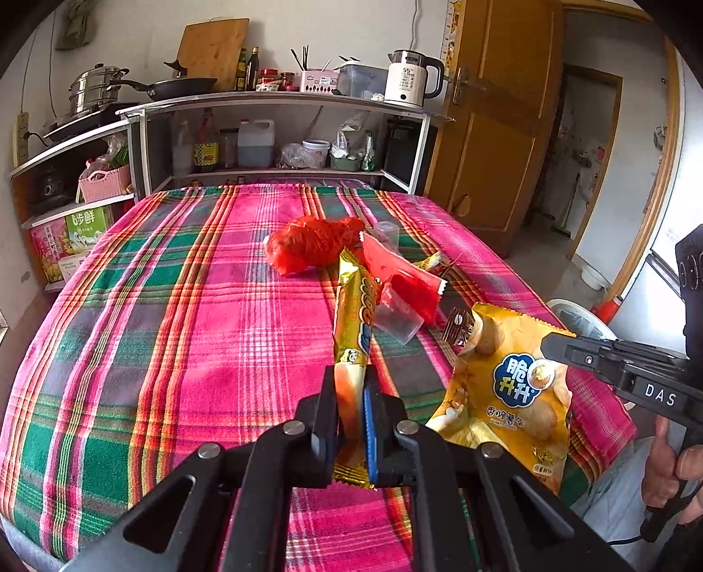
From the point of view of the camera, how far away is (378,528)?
0.097 meters

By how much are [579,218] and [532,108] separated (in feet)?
8.287

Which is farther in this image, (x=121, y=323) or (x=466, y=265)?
(x=466, y=265)

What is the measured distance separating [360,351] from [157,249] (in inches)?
11.49

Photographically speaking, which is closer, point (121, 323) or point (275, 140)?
point (121, 323)

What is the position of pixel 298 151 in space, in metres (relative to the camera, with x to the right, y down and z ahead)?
(-0.228, -0.586, 1.082)

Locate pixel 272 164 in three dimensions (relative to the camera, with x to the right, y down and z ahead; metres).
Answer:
(-0.347, -0.541, 1.103)

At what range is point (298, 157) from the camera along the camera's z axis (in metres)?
1.085

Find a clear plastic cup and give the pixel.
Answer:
(387, 232)

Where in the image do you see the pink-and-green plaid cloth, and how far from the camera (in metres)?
(172, 307), 0.201 metres

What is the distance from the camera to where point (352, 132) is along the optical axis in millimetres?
1041

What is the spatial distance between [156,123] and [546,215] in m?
3.611

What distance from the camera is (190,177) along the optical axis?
97.0 centimetres

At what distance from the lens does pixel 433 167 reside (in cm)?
109.5

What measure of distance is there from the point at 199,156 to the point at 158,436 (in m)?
1.171

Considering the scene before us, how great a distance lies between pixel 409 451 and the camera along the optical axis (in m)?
0.066

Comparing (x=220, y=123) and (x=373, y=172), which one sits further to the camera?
(x=373, y=172)

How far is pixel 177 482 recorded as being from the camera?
0.149ft

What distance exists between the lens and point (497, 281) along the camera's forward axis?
0.317 metres
